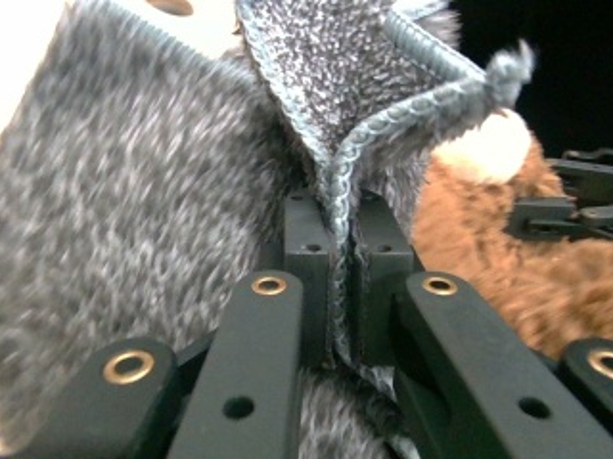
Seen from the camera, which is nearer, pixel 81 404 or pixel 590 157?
pixel 81 404

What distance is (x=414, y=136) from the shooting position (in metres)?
0.103

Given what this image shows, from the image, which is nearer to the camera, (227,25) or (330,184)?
(330,184)

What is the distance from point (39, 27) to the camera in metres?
0.296

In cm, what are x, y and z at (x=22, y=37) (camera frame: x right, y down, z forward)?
(-19.6, -13.3, 28.3)

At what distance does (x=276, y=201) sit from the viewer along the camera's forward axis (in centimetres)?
13.7

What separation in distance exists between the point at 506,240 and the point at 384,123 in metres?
0.159

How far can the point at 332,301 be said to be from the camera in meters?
0.092

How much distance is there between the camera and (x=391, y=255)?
84 millimetres

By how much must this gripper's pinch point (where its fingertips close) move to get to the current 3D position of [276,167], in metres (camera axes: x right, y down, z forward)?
(-0.014, -0.016, 0.032)

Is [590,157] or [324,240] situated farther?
[590,157]

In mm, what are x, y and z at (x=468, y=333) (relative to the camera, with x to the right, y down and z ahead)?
(25, 16, 64)

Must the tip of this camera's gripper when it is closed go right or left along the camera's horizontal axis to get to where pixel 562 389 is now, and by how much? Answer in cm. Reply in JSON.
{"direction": "right", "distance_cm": 2.9}

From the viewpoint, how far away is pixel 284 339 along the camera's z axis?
63mm

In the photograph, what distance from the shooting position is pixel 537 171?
0.234 meters

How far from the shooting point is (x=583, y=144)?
51.2 cm

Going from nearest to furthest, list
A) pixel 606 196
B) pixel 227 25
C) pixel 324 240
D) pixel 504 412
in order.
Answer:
pixel 504 412, pixel 324 240, pixel 606 196, pixel 227 25

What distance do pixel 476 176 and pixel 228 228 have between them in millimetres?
152

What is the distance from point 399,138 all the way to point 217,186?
0.205 ft

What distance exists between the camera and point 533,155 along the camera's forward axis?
23.5 cm

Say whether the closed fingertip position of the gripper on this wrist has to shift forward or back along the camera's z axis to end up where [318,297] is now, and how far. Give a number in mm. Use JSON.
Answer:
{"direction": "back", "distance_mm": 21}

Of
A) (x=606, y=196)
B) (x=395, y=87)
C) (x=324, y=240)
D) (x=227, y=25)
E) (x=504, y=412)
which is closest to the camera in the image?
(x=504, y=412)

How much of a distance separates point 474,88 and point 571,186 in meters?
0.203

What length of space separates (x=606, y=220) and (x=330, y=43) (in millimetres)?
170

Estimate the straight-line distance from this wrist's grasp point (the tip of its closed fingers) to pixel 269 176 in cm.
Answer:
3.7

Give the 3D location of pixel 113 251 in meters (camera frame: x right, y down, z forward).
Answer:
(-0.059, 0.007, 0.127)
